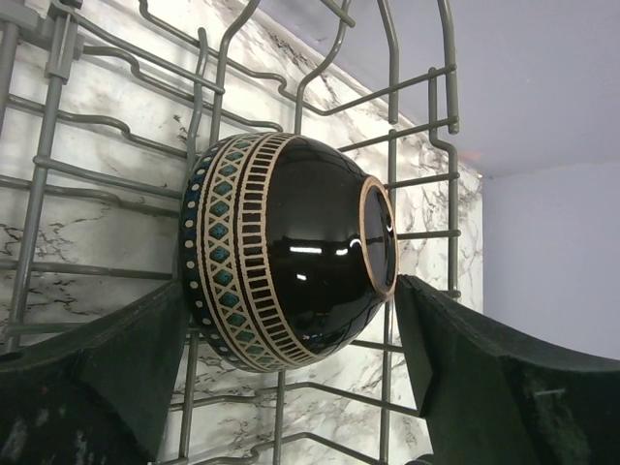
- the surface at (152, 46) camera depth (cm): 17.7
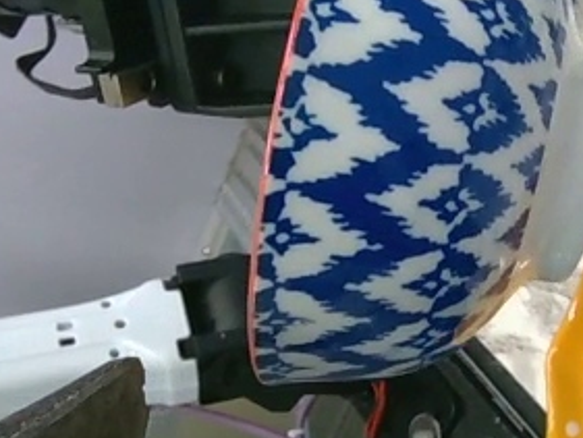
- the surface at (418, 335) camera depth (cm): 14.3
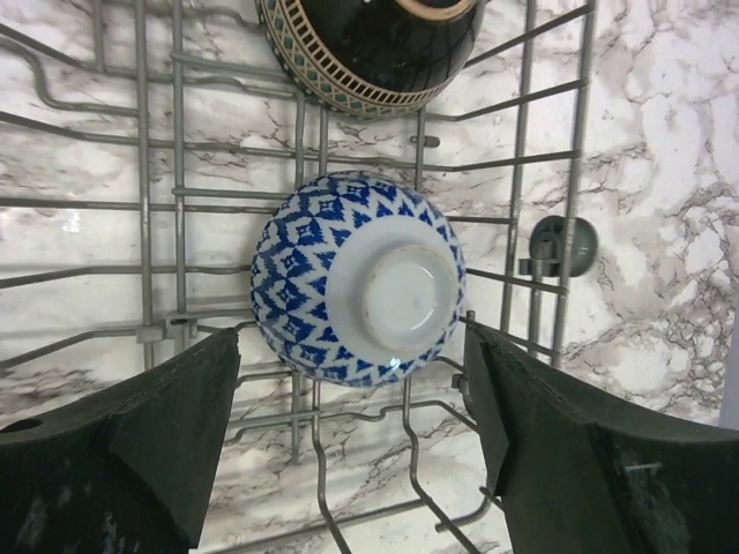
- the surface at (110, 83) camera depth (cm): 19.6
